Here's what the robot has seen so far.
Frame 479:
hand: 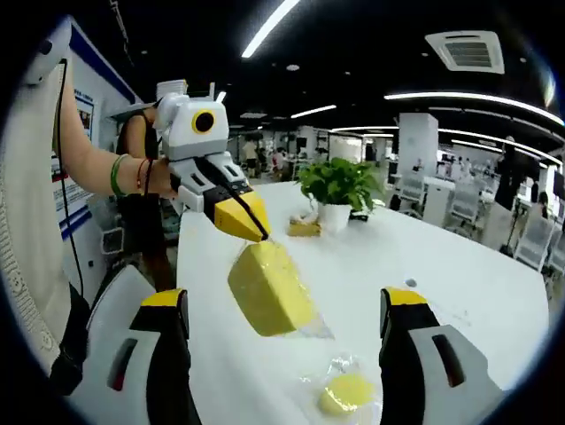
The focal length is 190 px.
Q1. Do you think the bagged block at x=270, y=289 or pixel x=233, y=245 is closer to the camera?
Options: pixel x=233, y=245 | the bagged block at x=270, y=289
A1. the bagged block at x=270, y=289

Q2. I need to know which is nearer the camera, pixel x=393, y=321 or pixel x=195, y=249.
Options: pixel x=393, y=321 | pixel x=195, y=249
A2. pixel x=393, y=321

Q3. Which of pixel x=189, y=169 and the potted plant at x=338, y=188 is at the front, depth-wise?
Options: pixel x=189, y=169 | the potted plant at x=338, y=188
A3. pixel x=189, y=169

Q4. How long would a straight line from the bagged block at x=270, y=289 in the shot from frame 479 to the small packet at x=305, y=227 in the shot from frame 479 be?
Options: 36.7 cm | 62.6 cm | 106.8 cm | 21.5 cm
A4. 62.6 cm

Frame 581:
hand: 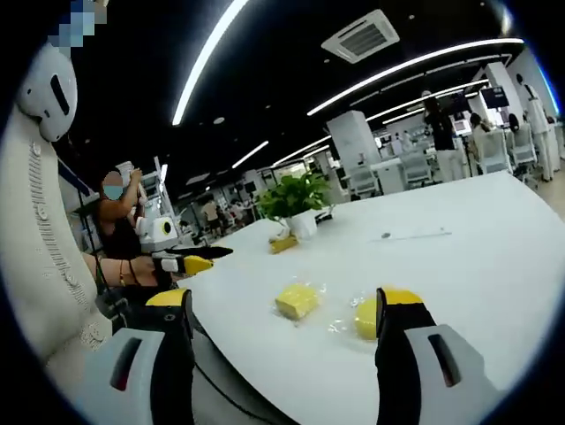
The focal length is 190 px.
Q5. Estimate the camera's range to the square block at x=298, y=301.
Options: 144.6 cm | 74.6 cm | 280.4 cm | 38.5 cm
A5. 38.5 cm

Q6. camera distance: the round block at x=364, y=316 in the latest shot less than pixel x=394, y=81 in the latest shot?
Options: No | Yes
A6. Yes

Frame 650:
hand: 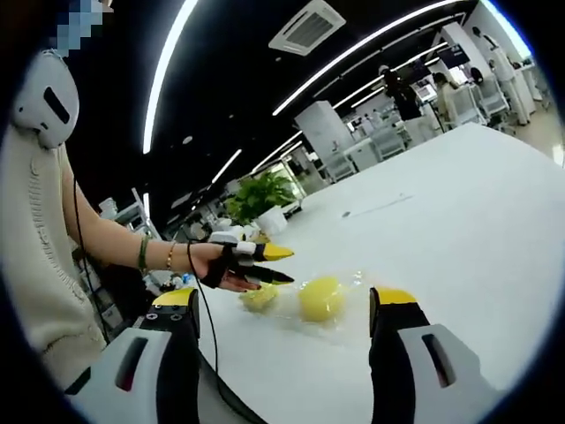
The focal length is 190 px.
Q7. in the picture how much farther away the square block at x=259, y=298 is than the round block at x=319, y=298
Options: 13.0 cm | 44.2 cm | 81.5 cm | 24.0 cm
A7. 13.0 cm

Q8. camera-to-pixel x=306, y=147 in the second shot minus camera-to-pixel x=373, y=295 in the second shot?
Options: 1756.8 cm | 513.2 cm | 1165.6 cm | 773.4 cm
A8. 513.2 cm

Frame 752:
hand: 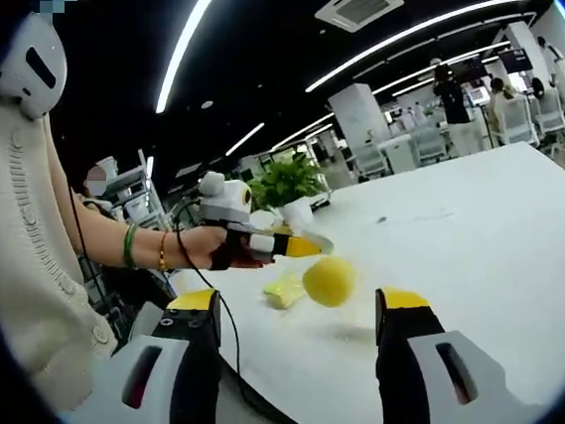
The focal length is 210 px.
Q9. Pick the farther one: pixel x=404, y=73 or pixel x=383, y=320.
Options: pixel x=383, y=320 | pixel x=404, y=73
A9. pixel x=404, y=73

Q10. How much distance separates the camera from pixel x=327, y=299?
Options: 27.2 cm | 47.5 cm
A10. 27.2 cm

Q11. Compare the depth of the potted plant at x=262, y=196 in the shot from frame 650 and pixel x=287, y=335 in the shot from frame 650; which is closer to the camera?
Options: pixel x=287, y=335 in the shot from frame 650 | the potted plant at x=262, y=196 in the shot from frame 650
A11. pixel x=287, y=335 in the shot from frame 650

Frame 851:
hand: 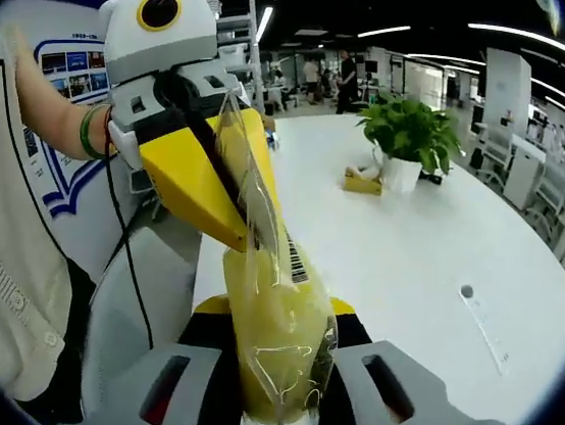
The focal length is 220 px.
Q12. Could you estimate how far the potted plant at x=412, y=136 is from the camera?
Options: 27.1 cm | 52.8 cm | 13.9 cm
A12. 52.8 cm

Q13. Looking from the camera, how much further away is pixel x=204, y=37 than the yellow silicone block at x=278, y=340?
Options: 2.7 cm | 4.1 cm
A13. 4.1 cm

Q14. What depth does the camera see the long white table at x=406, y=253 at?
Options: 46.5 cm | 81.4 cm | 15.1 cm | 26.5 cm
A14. 46.5 cm

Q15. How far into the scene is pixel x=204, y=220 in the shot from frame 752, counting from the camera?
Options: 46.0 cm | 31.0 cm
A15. 31.0 cm

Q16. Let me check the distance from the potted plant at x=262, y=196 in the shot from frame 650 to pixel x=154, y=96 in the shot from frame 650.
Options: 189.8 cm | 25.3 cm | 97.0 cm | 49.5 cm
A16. 189.8 cm

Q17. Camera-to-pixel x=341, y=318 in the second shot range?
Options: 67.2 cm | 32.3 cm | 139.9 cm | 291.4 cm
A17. 32.3 cm

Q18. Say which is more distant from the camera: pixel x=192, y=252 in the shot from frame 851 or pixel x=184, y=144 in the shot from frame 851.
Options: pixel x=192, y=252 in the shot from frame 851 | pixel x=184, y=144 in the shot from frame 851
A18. pixel x=192, y=252 in the shot from frame 851

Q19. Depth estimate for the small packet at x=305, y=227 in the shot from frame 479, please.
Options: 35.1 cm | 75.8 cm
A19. 75.8 cm

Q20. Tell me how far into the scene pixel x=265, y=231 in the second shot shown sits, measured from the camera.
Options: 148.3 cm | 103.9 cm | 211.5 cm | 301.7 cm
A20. 148.3 cm

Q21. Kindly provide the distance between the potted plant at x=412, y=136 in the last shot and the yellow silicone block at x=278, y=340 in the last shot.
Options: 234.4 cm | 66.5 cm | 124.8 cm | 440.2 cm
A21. 66.5 cm

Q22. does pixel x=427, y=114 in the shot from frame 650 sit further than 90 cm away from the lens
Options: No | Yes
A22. Yes

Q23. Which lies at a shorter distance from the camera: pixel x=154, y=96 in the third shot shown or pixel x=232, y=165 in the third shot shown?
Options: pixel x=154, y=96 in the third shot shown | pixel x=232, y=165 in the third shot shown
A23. pixel x=154, y=96 in the third shot shown

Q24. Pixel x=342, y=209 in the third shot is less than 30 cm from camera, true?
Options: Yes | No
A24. No

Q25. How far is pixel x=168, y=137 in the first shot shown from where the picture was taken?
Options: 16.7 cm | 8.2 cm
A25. 16.7 cm

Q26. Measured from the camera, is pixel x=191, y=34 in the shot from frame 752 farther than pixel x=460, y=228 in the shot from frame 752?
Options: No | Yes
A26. Yes

